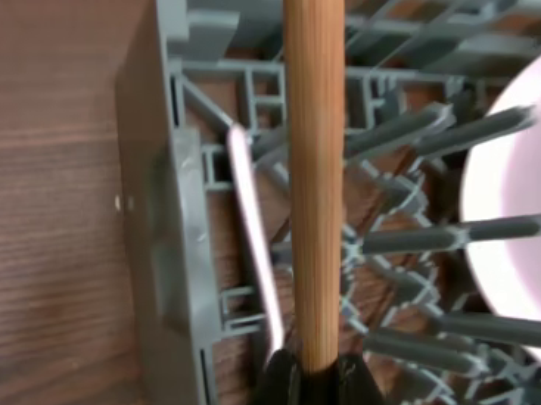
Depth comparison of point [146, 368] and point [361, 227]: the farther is point [361, 227].
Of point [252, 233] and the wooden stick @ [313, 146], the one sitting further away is point [252, 233].
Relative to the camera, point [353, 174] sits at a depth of 275 mm.
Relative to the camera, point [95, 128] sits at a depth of 245 mm.
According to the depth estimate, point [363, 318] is 264 mm from the camera.
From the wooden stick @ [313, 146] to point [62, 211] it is 196 mm.
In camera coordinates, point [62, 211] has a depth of 235 mm.
